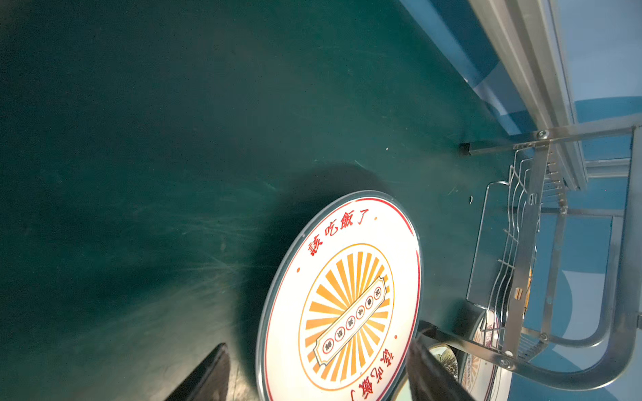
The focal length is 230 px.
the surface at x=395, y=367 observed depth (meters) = 0.216
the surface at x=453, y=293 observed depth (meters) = 0.324
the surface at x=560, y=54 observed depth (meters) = 0.209
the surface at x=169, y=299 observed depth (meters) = 0.107
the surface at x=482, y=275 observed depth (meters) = 0.399
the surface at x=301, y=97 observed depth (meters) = 0.154
